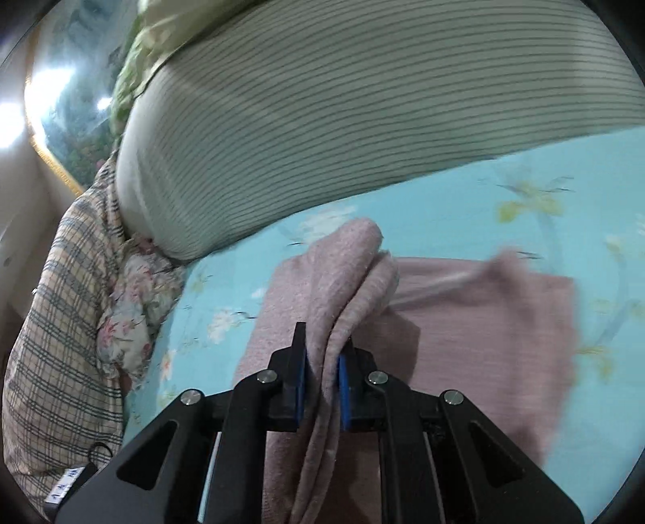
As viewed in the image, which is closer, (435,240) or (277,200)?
(435,240)

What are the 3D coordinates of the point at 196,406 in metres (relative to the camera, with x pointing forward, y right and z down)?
(0.059, -0.037, 0.042)

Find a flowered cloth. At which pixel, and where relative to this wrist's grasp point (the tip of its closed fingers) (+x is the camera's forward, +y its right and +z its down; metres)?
(136, 306), offset (0.447, -0.532, 0.079)

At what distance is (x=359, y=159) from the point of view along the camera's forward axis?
307 mm

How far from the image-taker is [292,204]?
1.318 ft

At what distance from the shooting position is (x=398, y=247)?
25.8cm

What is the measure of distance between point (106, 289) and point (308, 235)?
0.691 meters

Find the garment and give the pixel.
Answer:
(483,323)

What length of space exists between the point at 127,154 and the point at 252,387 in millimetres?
564

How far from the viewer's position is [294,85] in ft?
0.798

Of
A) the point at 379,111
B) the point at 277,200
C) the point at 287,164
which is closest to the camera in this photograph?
the point at 379,111

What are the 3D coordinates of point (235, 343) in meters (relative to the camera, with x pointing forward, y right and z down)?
(0.353, -0.129, 0.116)

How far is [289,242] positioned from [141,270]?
0.541 meters

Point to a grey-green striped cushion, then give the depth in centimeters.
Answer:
(342,113), 26.3 centimeters

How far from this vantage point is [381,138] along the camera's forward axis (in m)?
0.277

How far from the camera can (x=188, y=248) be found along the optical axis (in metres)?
0.594

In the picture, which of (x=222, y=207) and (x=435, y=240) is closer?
(x=435, y=240)

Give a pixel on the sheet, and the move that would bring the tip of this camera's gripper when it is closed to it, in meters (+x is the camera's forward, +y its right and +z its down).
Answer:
(483,202), offset (0.083, 0.169, -0.104)

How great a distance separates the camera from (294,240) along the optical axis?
0.374m

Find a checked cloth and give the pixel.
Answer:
(60,306)

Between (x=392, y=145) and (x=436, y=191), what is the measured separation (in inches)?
3.23

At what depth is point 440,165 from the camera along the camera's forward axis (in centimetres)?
27.6
